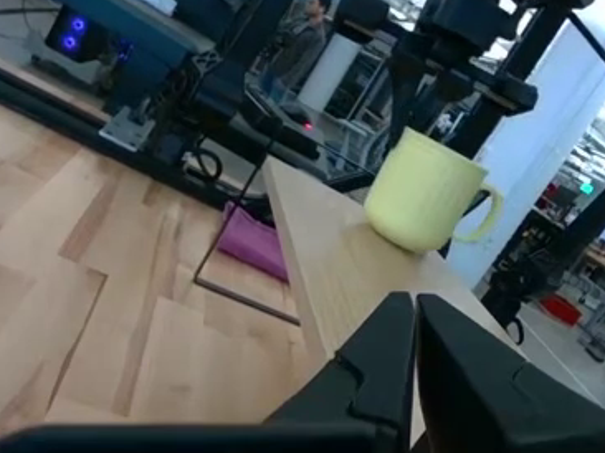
What is the Euclidean distance from the gripper fingertips to the yellow mug seen at (425, 189) (mm)? Digits only.
Answer: 338
